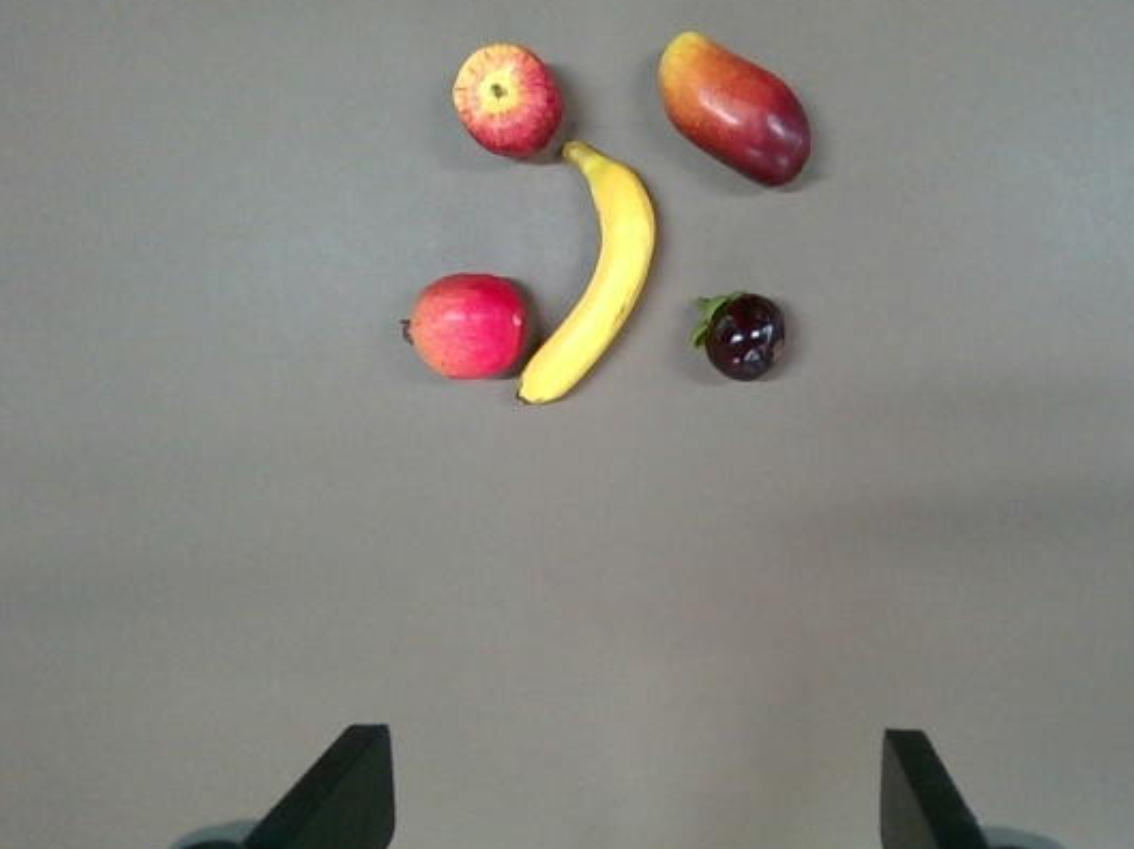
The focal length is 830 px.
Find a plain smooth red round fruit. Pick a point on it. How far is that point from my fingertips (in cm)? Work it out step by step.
Where the fingertips would meet: at (636, 771), depth ≈ 16.4 cm
Plain smooth red round fruit: at (464, 329), depth ≈ 57.1 cm
Forward = object depth - fingertip depth = 57.1 - 16.4 = 40.7 cm
Right of the fingertips ≈ -14.4 cm
Down from the fingertips ≈ -15.0 cm
Straight-line distance = sqrt(forward^2 + right^2 + down^2) = sqrt(40.7^2 + (-14.4)^2 + (-15.0)^2) = 45.7 cm
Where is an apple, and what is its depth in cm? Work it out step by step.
Pixel: (506, 99)
Edges: (463, 123), (553, 78)
Size in the image = sqrt((553 - 463)^2 + (123 - 78)^2) = 101 px
Actual size ≈ 6.7 cm
Distance = focal length * actual size / size in the image = 830 * 6.7 / 101 = 55.1 cm
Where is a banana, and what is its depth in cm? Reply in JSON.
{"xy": [584, 335], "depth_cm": 59.4}
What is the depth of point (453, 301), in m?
0.568
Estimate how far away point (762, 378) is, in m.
0.631
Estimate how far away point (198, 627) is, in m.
0.692
